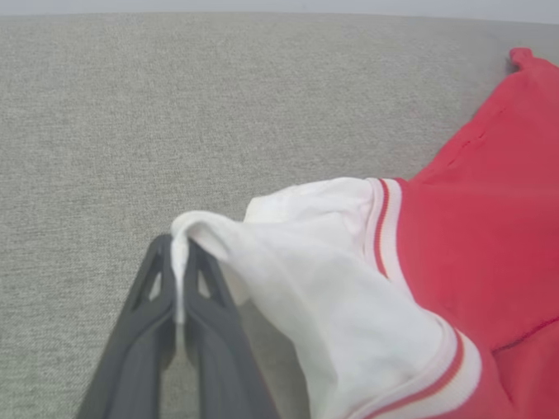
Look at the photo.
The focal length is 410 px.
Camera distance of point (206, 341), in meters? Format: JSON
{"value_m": 0.07}

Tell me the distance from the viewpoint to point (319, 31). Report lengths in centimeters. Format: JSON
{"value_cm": 39}

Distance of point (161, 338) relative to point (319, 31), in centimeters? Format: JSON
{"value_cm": 37}

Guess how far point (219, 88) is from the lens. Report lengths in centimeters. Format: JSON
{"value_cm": 28}

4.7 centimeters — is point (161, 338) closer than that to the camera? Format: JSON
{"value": false}

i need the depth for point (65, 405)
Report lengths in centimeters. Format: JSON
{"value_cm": 13}

